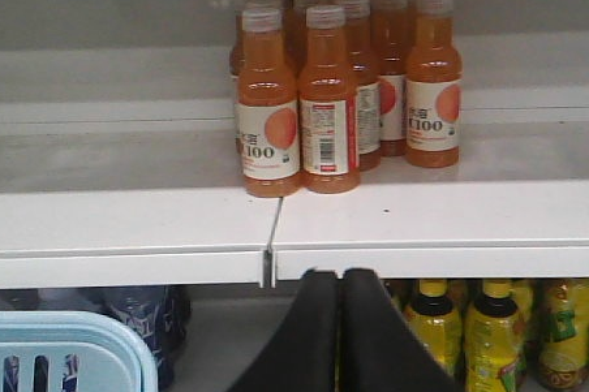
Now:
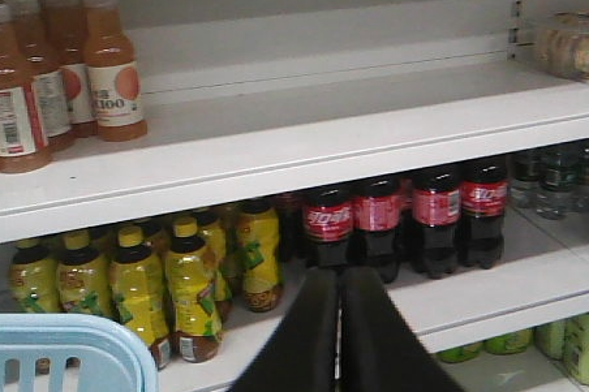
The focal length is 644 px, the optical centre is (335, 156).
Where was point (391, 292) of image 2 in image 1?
out of view
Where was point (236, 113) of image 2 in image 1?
[564, 149]
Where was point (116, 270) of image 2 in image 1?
[414, 320]
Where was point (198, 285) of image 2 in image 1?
[504, 358]
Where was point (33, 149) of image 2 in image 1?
[345, 169]
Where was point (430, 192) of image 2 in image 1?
out of view
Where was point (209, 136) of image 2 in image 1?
[536, 176]
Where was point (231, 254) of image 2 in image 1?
[533, 315]
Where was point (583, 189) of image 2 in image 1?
out of view
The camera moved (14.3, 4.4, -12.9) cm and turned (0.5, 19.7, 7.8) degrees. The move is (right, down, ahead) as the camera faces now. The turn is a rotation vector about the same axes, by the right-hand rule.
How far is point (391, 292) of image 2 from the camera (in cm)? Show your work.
Same point in image 1: out of view, so can't triangulate
Estimated depth ~ 103.6 cm
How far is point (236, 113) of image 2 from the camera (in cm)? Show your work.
Same point in image 1: (564, 149)
Lens distortion: small
Corrected for the turn = (564, 149) rotated by (-0.5, -19.7, -7.8) degrees = (332, 140)
Shift in x = 332 - 236 = 96 px
Pixels from centre = 332 - 335 = -3 px
Depth = (focal length * move right - pixels from centre * move ahead) / shift = (644 * 14.3 - (-3) * (-12.9)) / 96 = (9209.2 - 38.7) / 96 = 9170.5 / 96 = 95.5 cm
